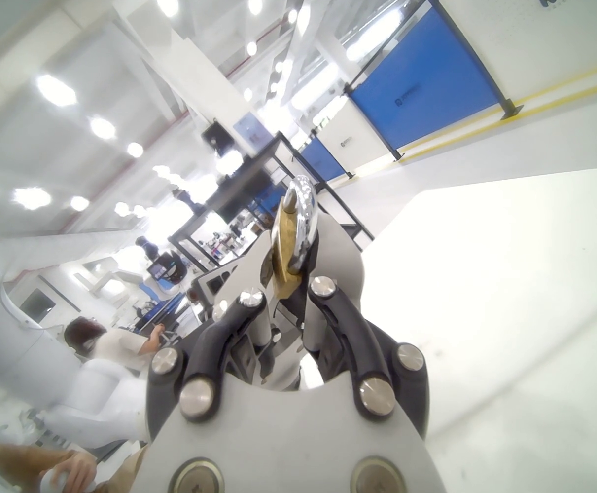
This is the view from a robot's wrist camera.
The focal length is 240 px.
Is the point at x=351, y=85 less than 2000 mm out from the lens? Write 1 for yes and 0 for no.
0
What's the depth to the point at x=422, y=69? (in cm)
about 208.3 cm
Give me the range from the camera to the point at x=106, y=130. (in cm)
about 323.5 cm
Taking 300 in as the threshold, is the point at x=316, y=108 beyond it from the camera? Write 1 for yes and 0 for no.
0
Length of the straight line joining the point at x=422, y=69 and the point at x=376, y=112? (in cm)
about 80.7 cm
